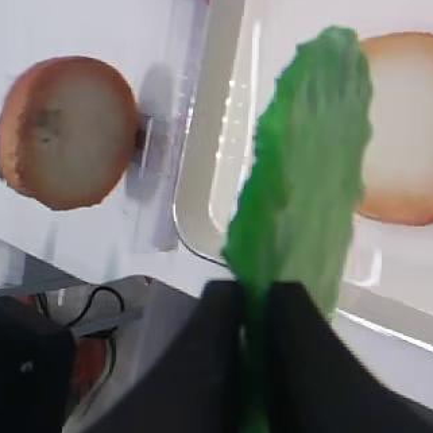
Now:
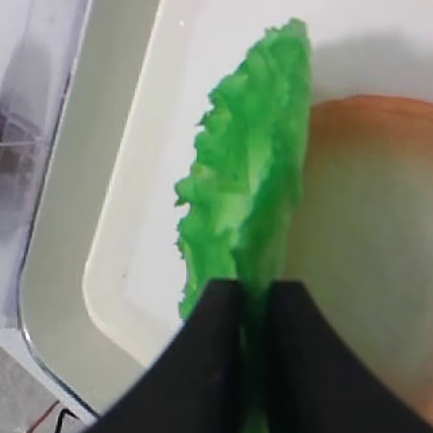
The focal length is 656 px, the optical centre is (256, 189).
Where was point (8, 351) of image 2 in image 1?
[154, 276]
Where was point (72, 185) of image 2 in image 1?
[200, 137]
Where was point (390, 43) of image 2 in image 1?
[383, 9]
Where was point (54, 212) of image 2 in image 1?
[191, 155]
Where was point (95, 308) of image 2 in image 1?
[218, 223]
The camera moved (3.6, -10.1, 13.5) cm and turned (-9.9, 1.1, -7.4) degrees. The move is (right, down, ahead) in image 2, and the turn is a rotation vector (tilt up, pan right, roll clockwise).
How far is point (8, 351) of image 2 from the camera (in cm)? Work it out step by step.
Match in image 1: (154, 276)
Lens distortion: small
Corrected for the turn = (154, 276) rotated by (9.9, -1.1, 7.4) degrees = (139, 148)
Disparity in y = 148 - 351 = -203 px
Pixels from centre = 148 - 189 = -41 px
Depth = (focal length · move down - pixels from centre · move ahead) / disparity = (656 · (-10.1) - (-41) · 13.5) / (-203) = (-6625.6 - (-553.5)) / (-203) = -6072.1 / (-203) = 29.9 cm
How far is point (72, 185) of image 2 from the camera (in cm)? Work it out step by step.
Match in image 1: (200, 137)
Lens distortion: small
Corrected for the turn = (200, 137) rotated by (9.9, -1.1, 7.4) degrees = (200, 12)
Disparity in y = 12 - 185 = -173 px
Pixels from centre = 12 - 189 = -177 px
Depth = (focal length · move down - pixels from centre · move ahead) / disparity = (656 · (-10.1) - (-177) · 13.5) / (-173) = (-6625.6 - (-2389.5)) / (-173) = -4236.1 / (-173) = 24.5 cm
